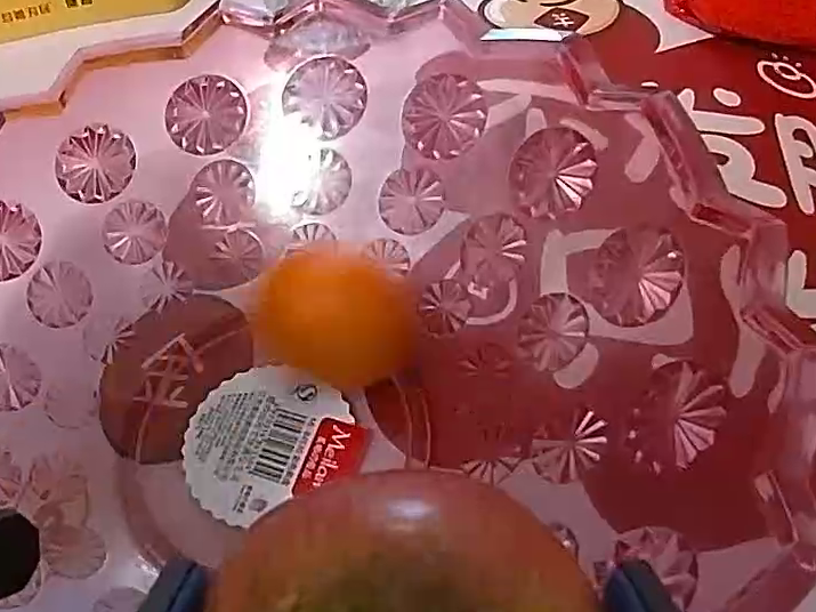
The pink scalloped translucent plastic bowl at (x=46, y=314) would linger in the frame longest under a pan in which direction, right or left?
Left

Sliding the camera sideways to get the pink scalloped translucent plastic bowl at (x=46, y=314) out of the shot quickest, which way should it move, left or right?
Right

